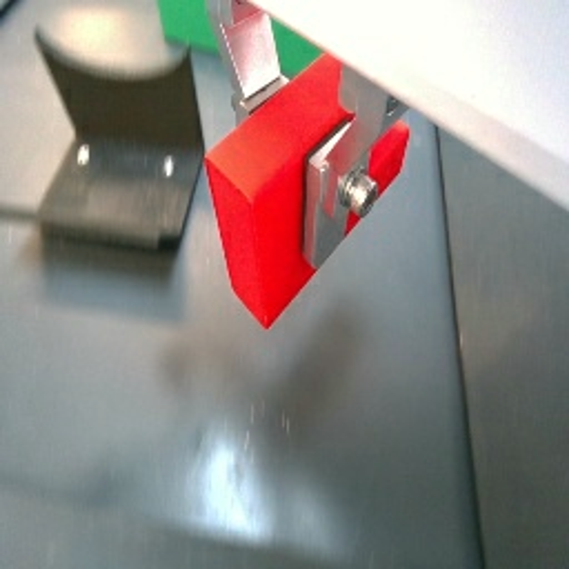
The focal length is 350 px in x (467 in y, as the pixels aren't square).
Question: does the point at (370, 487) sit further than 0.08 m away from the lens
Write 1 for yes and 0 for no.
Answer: 1

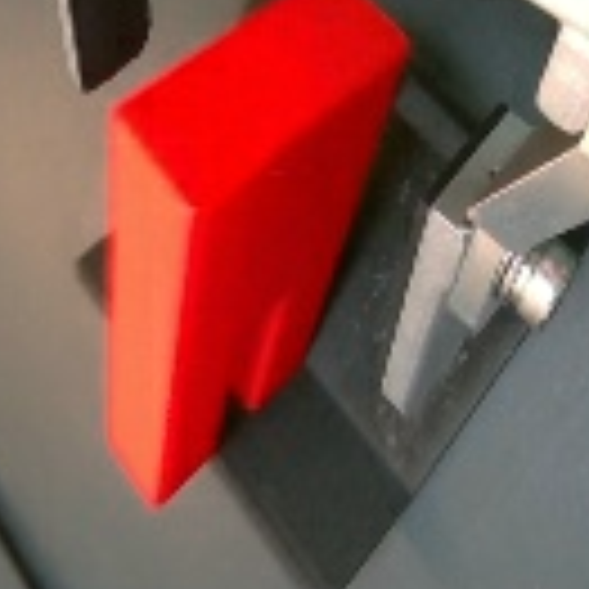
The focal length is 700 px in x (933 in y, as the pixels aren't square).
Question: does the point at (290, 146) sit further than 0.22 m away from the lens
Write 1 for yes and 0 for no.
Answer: 0

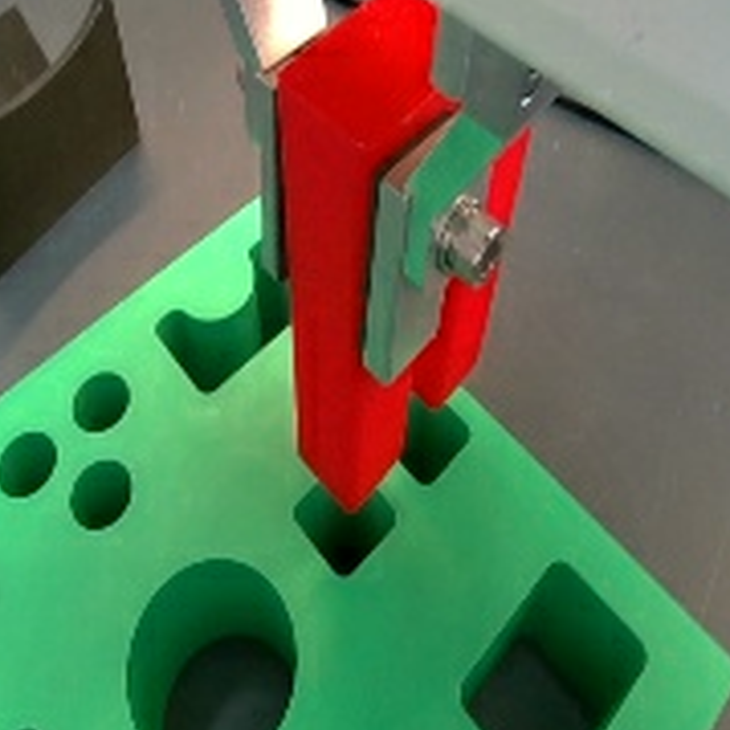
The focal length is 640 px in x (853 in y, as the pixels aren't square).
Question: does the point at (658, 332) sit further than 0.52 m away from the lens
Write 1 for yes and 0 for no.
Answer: 0

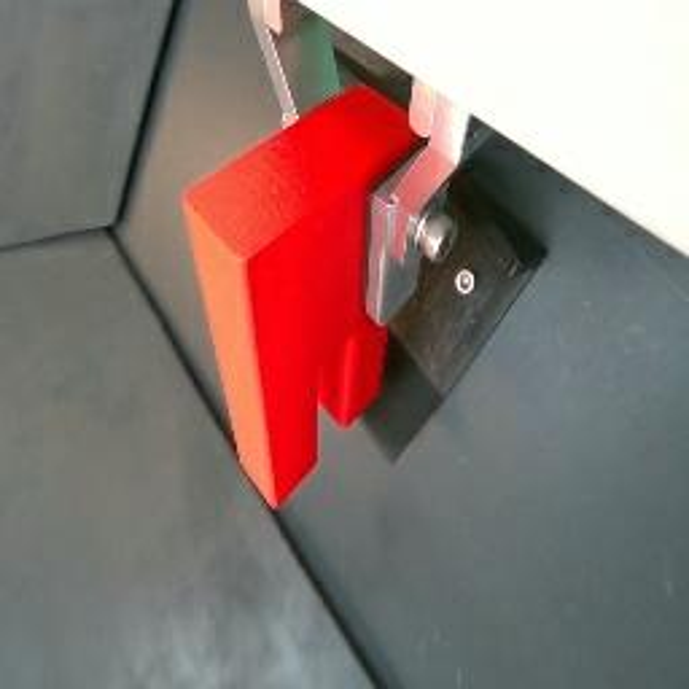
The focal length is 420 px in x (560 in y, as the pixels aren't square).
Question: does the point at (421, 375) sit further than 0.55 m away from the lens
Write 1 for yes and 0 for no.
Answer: 0

